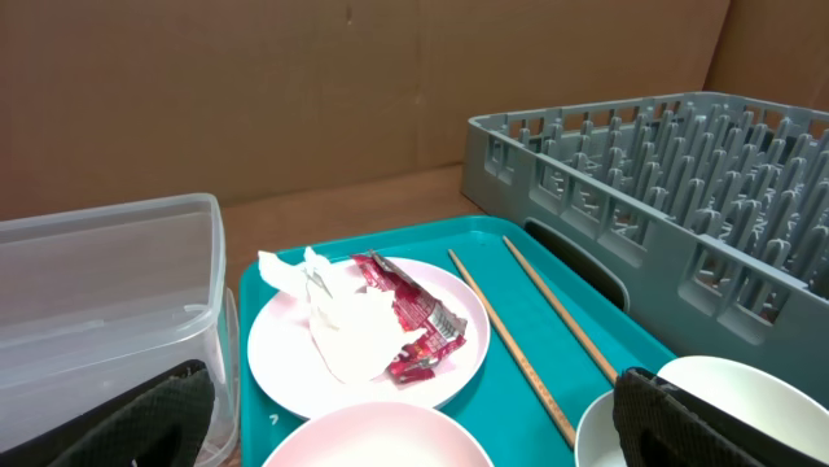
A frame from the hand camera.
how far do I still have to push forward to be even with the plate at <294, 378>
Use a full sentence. Along the gripper's pointing direction, the plate at <294, 378> lies ahead of the fingertips by 6.1 inches.
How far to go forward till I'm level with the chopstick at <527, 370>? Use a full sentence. Looking down the gripper's axis, the fingertips are behind the chopstick at <527, 370> by 6.5 inches.
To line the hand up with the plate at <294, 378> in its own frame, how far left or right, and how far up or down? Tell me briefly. Move 3.4 inches left and 6.1 inches down.
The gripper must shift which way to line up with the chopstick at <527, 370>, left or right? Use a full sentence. Relative to the end effector, the chopstick at <527, 370> falls on the right.
